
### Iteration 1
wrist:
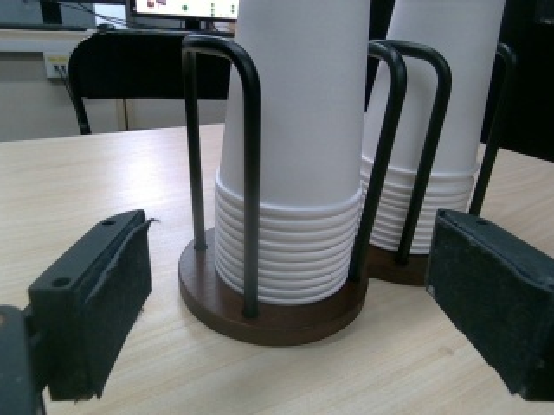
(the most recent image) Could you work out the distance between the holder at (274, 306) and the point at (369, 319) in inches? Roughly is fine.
2 inches
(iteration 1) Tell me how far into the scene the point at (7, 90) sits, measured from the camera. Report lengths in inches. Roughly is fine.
48 inches

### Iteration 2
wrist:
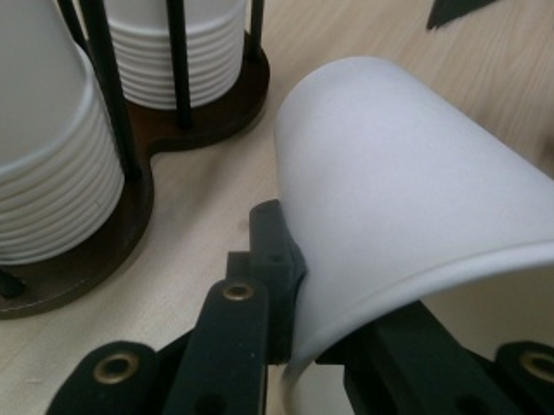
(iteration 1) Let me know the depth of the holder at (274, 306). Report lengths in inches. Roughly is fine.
7 inches
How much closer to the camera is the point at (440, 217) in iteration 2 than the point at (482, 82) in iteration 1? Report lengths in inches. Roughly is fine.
6 inches
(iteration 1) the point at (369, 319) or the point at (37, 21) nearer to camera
the point at (369, 319)
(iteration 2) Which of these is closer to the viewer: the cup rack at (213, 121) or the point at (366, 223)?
the point at (366, 223)
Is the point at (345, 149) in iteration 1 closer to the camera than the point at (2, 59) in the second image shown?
no
